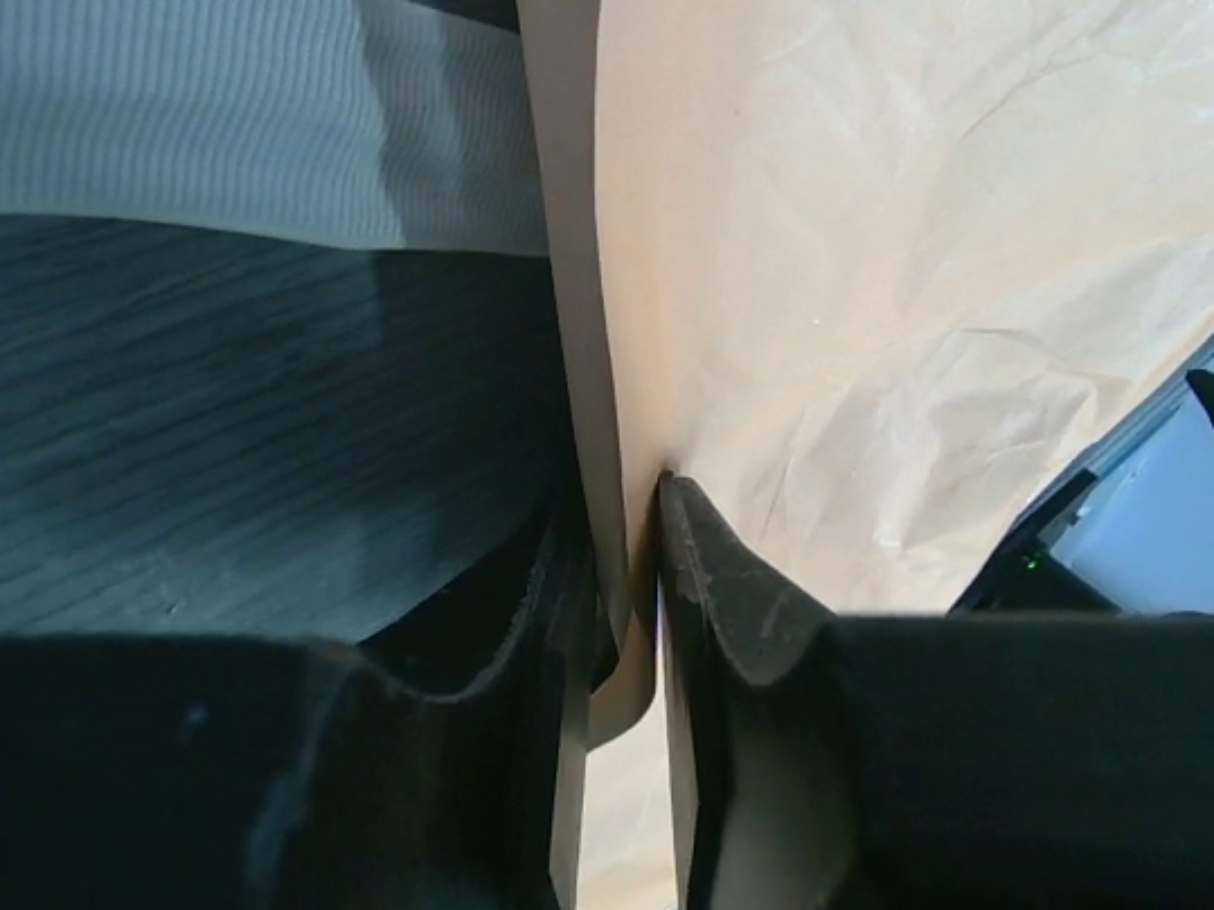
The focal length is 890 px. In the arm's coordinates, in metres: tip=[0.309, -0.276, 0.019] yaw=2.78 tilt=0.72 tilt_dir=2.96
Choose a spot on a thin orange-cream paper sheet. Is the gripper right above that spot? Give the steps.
Thin orange-cream paper sheet: at (947, 122)
Spot straight below the gripper: (601, 464)
Offset right in the image ≈ 0.078 m
Offset up in the image ≈ 0.040 m
Image right, in the arm's axes = (cos(yaw), sin(yaw)) = (cos(2.78), sin(2.78)) = (-0.935, 0.354)
Image up, in the arm's axes = (-sin(yaw), cos(yaw)) = (-0.354, -0.935)
Move = offset right * image right + offset up * image up = 0.078 * (-0.935, 0.354) + 0.040 * (-0.354, -0.935) = (-0.087, -0.010) m
Target = tip + move = (0.309, -0.276) + (-0.087, -0.010) = (0.222, -0.286) m
Distance to move = sqrt((-0.087)^2 + (-0.010)^2) = 0.088 m
Lined up (within 0.02 m)? 0.088 >= 0.02, so no
